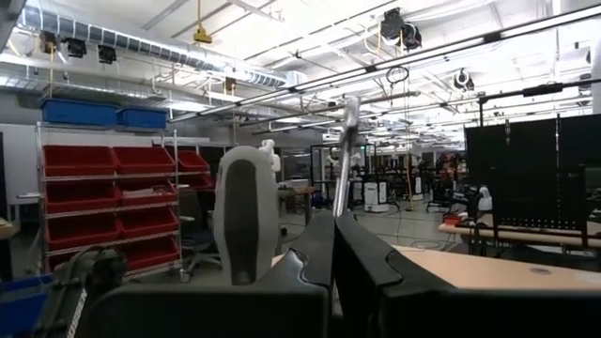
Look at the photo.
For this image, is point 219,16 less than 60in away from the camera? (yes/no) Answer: No
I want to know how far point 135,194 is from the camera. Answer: 307cm
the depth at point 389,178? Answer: 559cm
